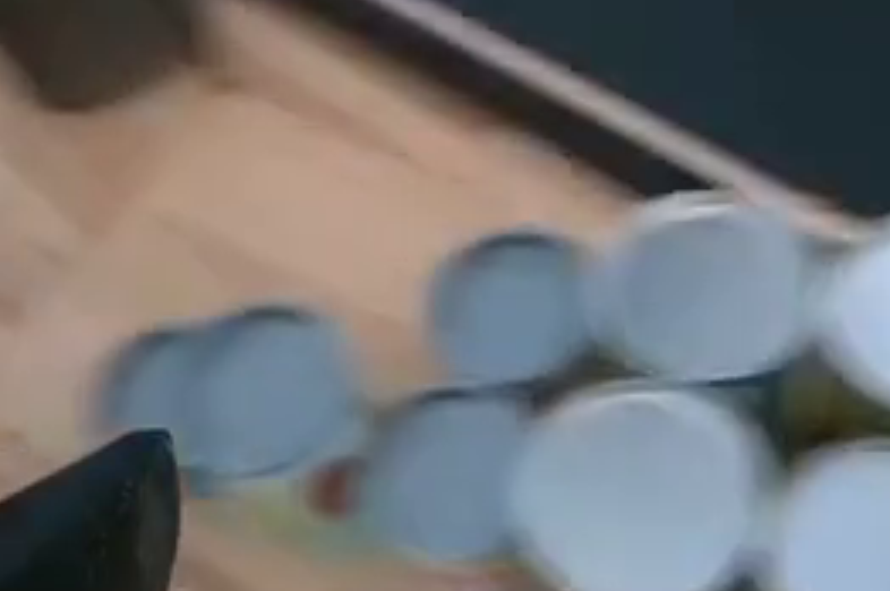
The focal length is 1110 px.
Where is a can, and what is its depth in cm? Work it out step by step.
Pixel: (647, 463)
Edge pixels: (512, 501), (750, 557)
Size in pixels = √((750 - 512)² + (557 - 501)²) = 244 px
Physical size ≈ 6.6 cm
Distance = focal length · physical size / size in pixels = 1110 · 6.6 / 244 = 30.0 cm
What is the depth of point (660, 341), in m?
0.332
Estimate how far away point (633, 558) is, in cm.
29.9
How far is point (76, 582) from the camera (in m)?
0.083
